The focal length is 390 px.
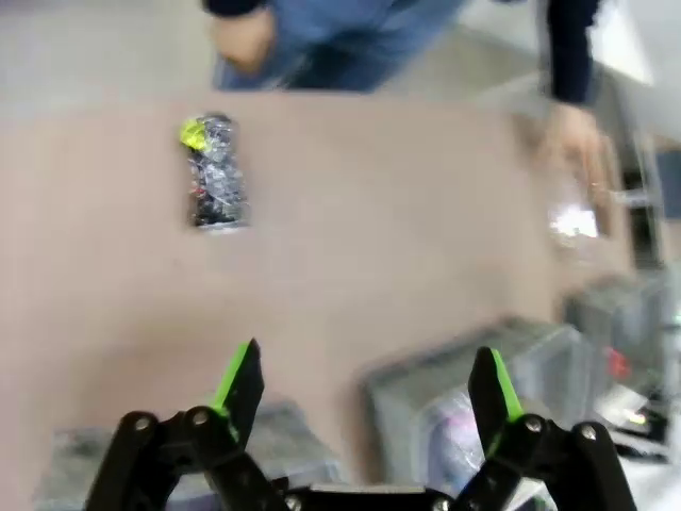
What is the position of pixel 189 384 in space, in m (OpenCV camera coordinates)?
(-0.148, 0.122, 0.348)

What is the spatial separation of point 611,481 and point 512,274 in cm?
50.0

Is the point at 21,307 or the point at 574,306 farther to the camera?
the point at 574,306

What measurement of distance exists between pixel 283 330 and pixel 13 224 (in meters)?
0.303

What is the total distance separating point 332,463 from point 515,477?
247mm

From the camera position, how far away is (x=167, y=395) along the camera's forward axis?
338 mm

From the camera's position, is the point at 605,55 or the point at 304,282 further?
the point at 605,55

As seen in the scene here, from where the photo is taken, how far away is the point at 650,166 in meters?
1.168

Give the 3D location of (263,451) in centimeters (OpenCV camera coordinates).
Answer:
(-6.4, 15.9, 29.1)

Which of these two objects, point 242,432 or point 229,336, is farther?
point 229,336

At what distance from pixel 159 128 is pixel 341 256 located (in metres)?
0.235

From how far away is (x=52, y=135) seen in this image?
0.973 ft

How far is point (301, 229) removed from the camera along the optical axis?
40.1 centimetres

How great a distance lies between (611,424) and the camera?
505mm

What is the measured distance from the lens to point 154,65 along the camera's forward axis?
1017mm

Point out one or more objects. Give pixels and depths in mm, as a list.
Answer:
- table (404,235): 452 mm

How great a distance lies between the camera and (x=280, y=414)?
14.27 inches

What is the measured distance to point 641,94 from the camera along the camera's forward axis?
2083 millimetres
